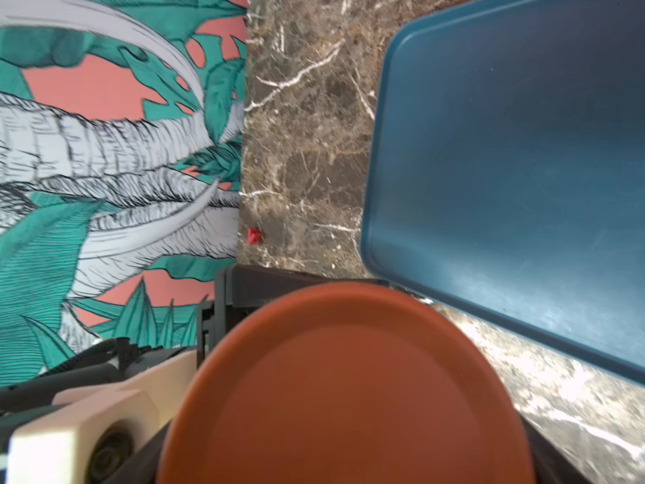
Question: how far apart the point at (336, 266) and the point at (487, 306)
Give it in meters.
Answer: 0.215 m

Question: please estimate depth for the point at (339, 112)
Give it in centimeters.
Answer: 41.4 cm

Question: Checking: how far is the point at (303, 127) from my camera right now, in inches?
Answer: 18.7 in

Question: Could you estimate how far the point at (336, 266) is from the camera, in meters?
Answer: 0.435 m

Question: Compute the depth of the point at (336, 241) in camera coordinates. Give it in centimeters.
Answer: 43.4 cm

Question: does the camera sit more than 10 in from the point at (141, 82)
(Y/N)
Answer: Y

